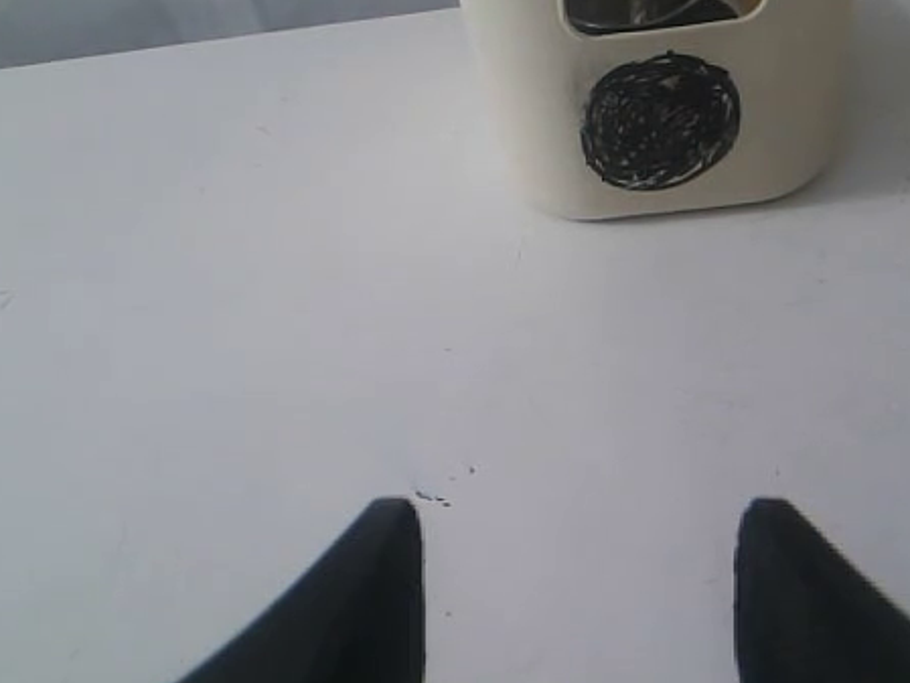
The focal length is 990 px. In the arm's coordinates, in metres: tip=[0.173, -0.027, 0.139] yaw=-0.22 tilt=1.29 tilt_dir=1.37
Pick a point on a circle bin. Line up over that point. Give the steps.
Circle bin: pixel (671, 114)
Going straight down, the gripper lands: below the image
Offset right in the image ≈ 0.036 m
Offset up in the image ≈ 0.295 m
Image right, in the arm's axes = (cos(yaw), sin(yaw)) = (cos(-0.22), sin(-0.22)) = (0.976, -0.218)
Image up, in the arm's axes = (-sin(yaw), cos(yaw)) = (0.218, 0.976)
Move = offset right × image right + offset up × image up = 0.036 × (0.976, -0.218) + 0.295 × (0.218, 0.976) = (0.099, 0.280) m
Target = tip + move = (0.173, -0.027) + (0.099, 0.280) = (0.272, 0.253) m
Distance to move = √(0.099² + 0.280²) = 0.297 m
Already lined up (within 0.02 m)? 0.297 ≥ 0.02, so no
